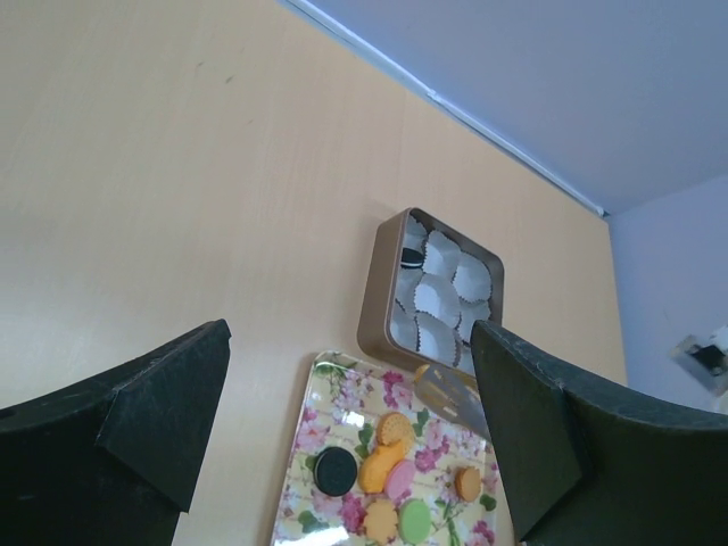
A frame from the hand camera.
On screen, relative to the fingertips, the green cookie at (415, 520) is lower.
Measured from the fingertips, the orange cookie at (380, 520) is 0.380 m away.
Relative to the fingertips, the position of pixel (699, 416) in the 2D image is lower.
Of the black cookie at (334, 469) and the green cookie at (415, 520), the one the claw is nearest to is the black cookie.
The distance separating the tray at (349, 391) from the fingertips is 0.353 m.
